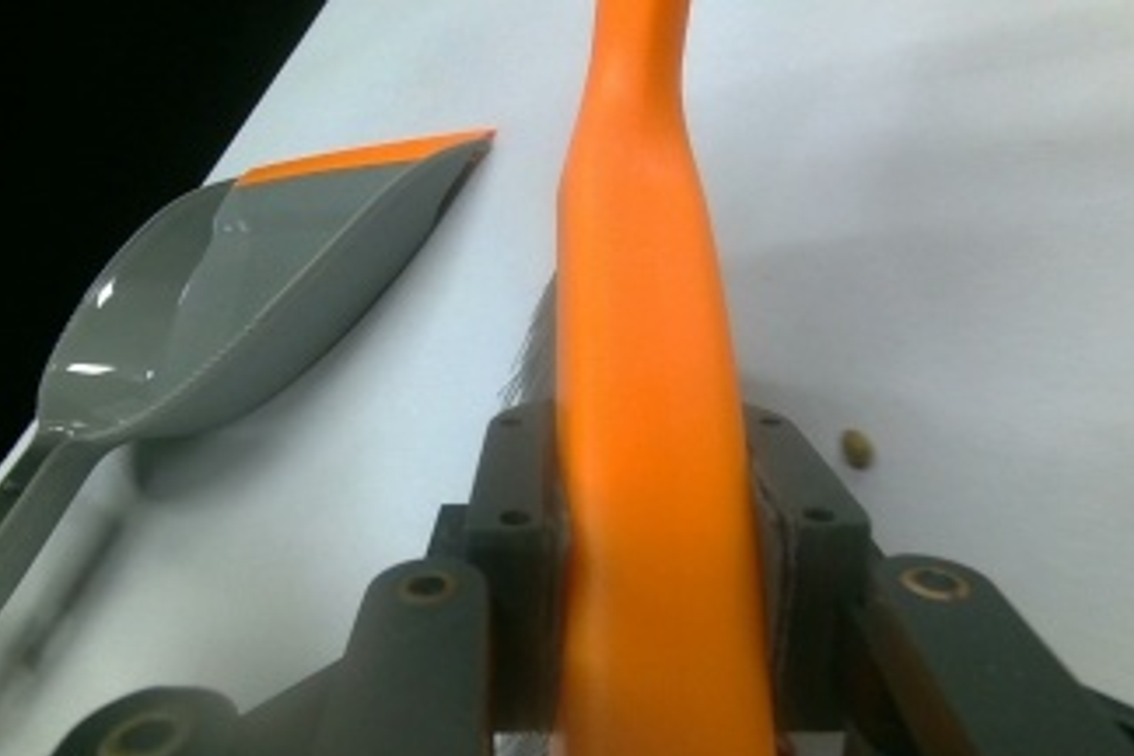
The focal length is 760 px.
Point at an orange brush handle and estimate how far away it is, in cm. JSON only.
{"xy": [663, 750], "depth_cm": 6.9}
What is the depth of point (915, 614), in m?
0.063
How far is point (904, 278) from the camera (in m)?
0.137
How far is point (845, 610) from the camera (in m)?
0.072
